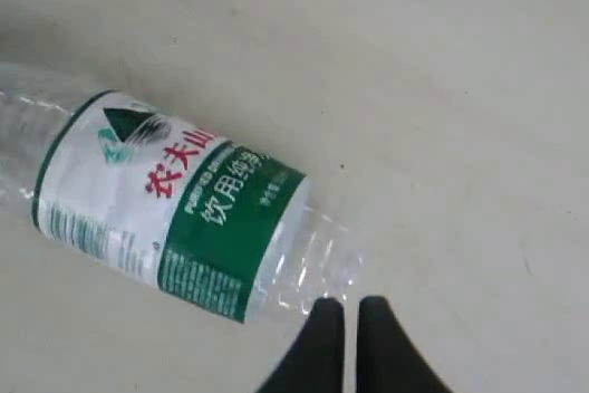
[request] Whether the bottle is to the gripper's right.
[reply] nope
[request] How far ahead along the tool axis is the bottle from the TCP? Give it in inches. Leave out the unit.
[reply] 4.1
